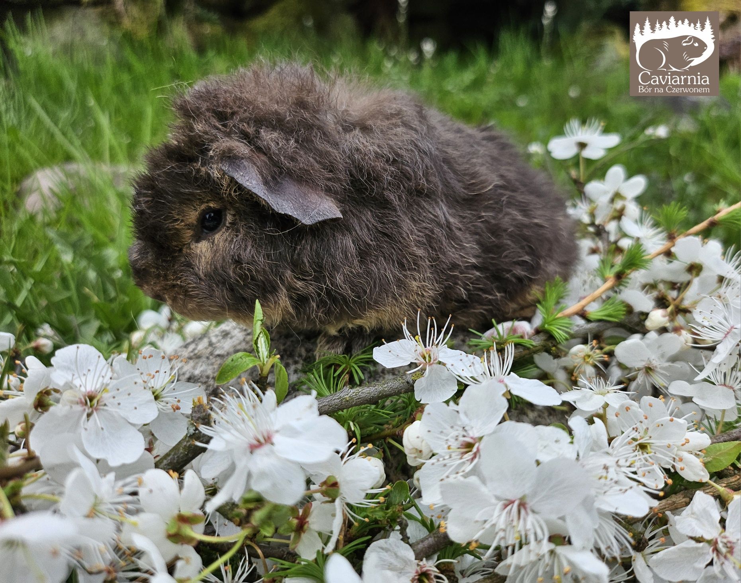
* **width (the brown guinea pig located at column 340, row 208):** 86 millimetres.
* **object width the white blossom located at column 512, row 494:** 33 millimetres.
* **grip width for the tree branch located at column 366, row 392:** 5 millimetres.
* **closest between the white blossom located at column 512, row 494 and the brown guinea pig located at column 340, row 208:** The white blossom.
